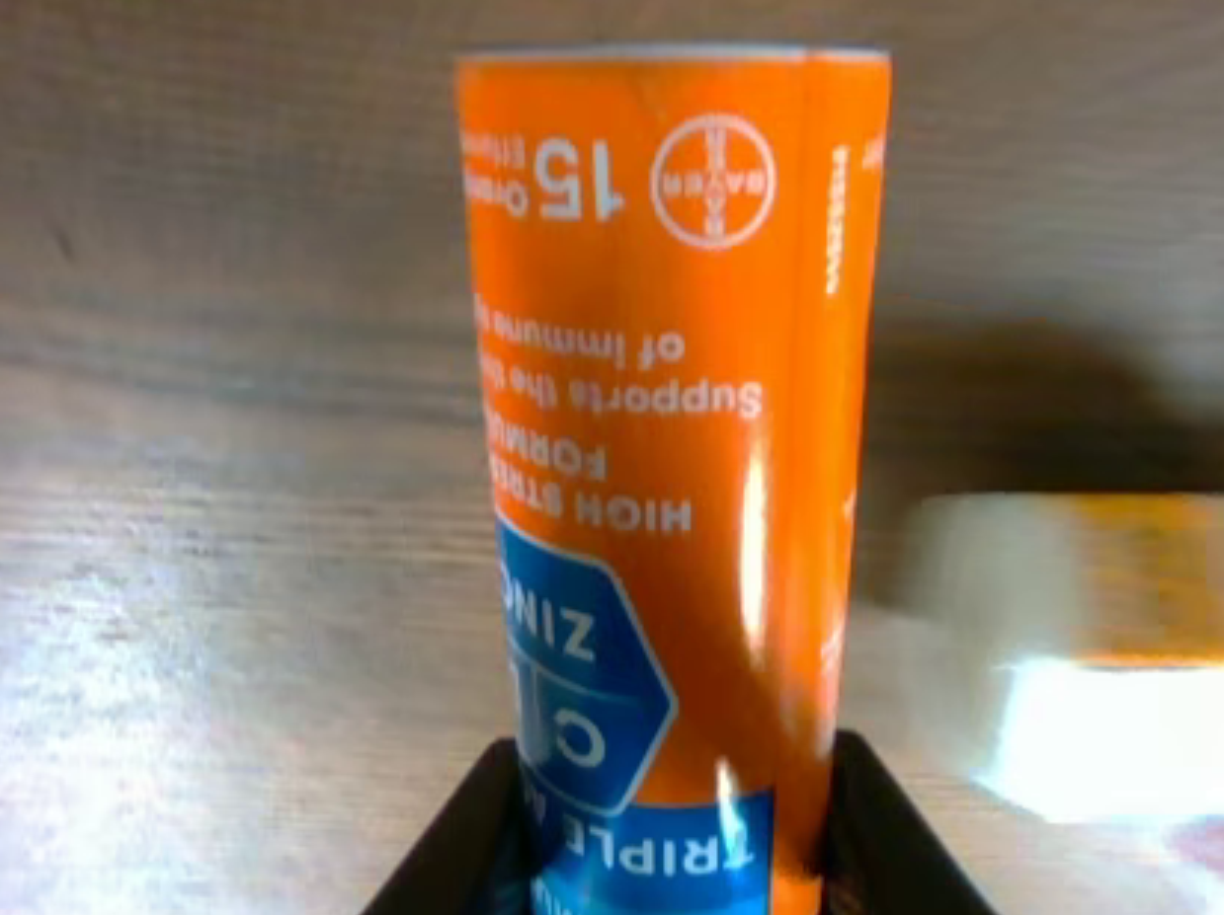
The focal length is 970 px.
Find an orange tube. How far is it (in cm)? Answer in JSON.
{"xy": [668, 164], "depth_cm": 5.4}
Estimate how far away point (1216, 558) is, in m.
0.124
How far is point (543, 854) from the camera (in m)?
0.076
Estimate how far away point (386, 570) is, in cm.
14.5
